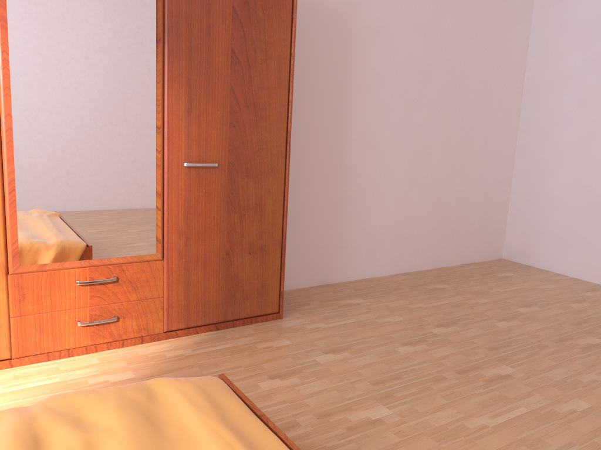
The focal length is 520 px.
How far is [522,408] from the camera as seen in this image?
2184 millimetres

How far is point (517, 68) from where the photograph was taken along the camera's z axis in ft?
14.9

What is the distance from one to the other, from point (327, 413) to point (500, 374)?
95 cm

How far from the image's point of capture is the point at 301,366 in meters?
2.46

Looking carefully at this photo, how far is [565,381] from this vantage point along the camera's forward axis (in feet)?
8.04

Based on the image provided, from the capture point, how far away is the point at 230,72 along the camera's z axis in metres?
2.61

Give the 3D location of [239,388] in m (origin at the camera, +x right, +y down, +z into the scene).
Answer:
(-0.26, 0.70, 2.23)

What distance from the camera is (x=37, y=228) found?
225cm

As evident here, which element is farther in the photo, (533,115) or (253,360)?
(533,115)

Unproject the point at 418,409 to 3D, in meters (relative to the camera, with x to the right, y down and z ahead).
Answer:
(0.48, 0.76, 2.13)

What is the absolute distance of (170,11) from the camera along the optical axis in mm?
2403

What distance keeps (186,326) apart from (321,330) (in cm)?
74

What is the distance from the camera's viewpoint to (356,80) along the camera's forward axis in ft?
11.9

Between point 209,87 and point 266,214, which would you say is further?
point 266,214

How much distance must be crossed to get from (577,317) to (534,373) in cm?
108

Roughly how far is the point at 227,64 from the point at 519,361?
2106 millimetres

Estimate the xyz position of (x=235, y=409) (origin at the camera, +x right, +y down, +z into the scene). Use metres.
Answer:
(-0.18, 0.52, 1.48)

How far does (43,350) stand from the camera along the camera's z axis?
237cm

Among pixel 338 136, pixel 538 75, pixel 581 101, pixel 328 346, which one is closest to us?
pixel 328 346

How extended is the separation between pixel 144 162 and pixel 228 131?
46cm

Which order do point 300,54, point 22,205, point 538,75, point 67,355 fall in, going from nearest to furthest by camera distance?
point 22,205, point 67,355, point 300,54, point 538,75

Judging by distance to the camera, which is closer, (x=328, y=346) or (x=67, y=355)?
(x=67, y=355)

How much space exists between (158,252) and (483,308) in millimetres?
2136
